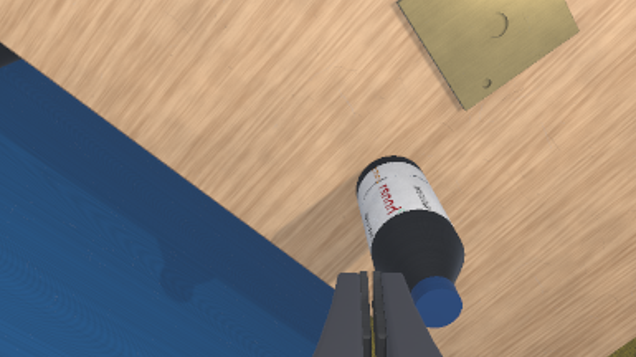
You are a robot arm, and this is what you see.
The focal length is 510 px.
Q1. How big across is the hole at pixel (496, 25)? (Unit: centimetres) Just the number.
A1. 1.9

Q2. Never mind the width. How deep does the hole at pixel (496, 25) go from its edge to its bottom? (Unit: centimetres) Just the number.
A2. 0.3

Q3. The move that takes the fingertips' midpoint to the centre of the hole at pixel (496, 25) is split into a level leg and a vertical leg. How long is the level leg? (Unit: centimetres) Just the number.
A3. 13.9

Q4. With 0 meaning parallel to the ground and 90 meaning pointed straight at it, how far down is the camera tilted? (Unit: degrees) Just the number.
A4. 66

